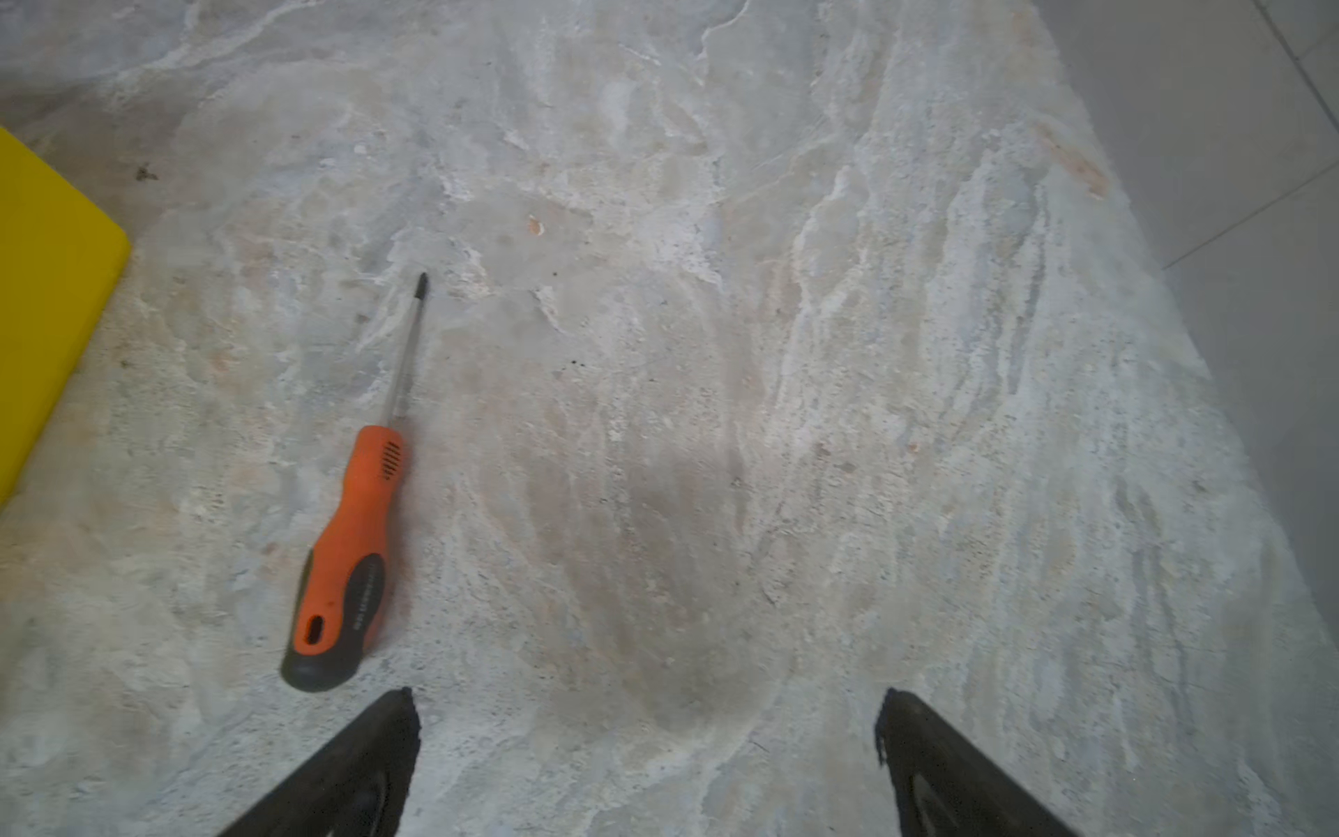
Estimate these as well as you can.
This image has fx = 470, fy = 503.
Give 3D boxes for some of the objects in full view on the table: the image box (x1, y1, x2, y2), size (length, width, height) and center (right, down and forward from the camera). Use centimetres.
1. orange screwdriver: [280, 273, 428, 692]; [13.0, 2.1, 2.5]; [-10.5, 1.9, 16.7] cm

